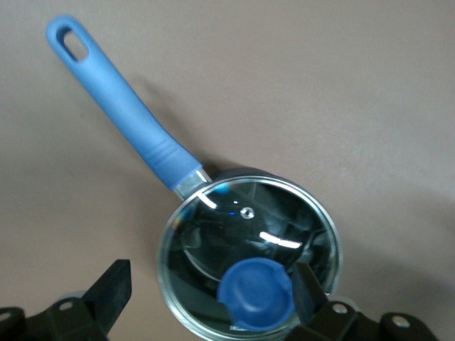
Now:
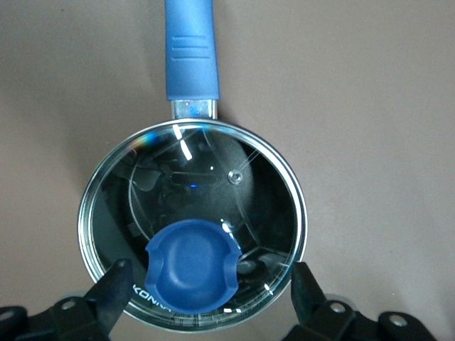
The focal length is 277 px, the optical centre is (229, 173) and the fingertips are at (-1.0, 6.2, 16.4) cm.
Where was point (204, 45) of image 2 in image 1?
[168, 145]
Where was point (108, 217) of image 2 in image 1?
[187, 286]
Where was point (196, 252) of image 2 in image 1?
[254, 282]
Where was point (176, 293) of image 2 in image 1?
[259, 317]
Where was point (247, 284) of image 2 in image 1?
[316, 268]
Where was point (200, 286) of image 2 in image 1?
[271, 302]
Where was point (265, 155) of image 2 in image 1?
[261, 182]
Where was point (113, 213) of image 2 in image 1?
[189, 281]
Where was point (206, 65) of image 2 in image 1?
[178, 155]
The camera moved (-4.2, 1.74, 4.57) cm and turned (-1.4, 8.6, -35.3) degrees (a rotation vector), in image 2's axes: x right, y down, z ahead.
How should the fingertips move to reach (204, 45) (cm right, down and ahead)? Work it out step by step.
In image 1: (168, 145)
Lens distortion: small
With the camera's turn undone = (168, 145) rotated by (1.4, -8.6, 35.3) degrees = (156, 93)
Disparity in x = 156 − 204 = -48 px
Pixels from centre = 156 − 229 = -73 px
Depth = (focal length × move right − pixels from centre × move ahead) ÷ disparity = (277 × (-4.2) − (-73) × 4.57) ÷ (-48) = (-1163.4 − (-333.61)) ÷ (-48) = -829.79 ÷ (-48) = 17.3 cm
Right of the camera = (x − centre x) × depth ÷ focal length = (204 − 229) × 17.3 ÷ 277 = -1.6 cm
Down from the camera = (y − centre y) × depth ÷ focal length = (45 − 173) × 17.3 ÷ 277 = -8.0 cm
From the fingertips = (right, down, depth) − fingertips = (-1.6, -8.0, 17.3) − (-1.0, 6.2, 16.4) = (-0.6, -14.2, 0.9) cm
Is that point where the fingertips would close? no
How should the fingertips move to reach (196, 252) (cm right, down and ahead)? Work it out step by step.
In image 1: (254, 282)
Lens distortion: small
With the camera's turn undone = (254, 282) rotated by (1.4, -8.6, 35.3) degrees = (149, 258)
Disparity in x = 149 − 196 = -47 px
Pixels from centre = 149 − 229 = -80 px
Depth = (focal length × move right − pixels from centre × move ahead) ÷ disparity = (277 × (-4.2) − (-80) × 4.57) ÷ (-47) = (-1163.4 − (-365.6)) ÷ (-47) = -797.8 ÷ (-47) = 17.0 cm
Right of the camera = (x − centre x) × depth ÷ focal length = (196 − 229) × 17.0 ÷ 277 = -2.0 cm
Down from the camera = (y − centre y) × depth ÷ focal length = (252 − 173) × 17.0 ÷ 277 = 4.8 cm
From the fingertips = (right, down, depth) − fingertips = (-2.0, 4.8, 17.0) − (-1.0, 6.2, 16.4) = (-1.0, -1.4, 0.6) cm
Is that point where the fingertips would close? maybe
